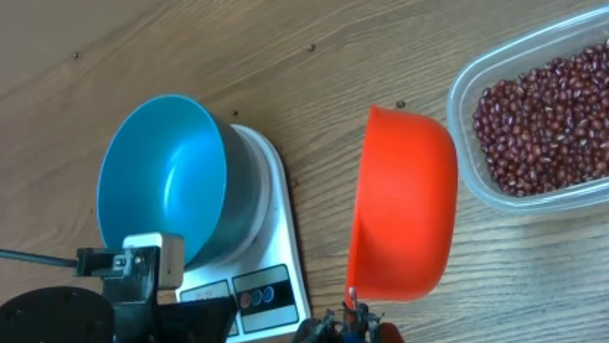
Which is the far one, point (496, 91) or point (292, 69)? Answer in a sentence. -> Point (292, 69) is further away.
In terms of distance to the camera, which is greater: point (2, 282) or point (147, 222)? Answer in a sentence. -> Point (2, 282) is more distant.
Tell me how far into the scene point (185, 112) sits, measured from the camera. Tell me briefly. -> Roughly 18.2 inches.
